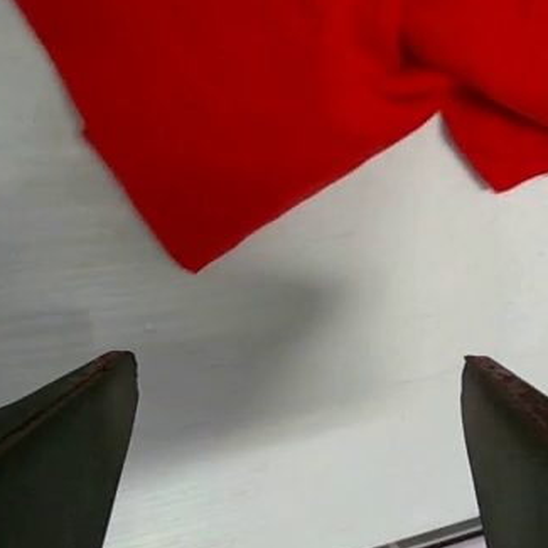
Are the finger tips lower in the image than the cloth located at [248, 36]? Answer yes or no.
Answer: Yes
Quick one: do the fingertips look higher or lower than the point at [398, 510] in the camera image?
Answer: Higher
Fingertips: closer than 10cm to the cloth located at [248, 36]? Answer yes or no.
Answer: Yes
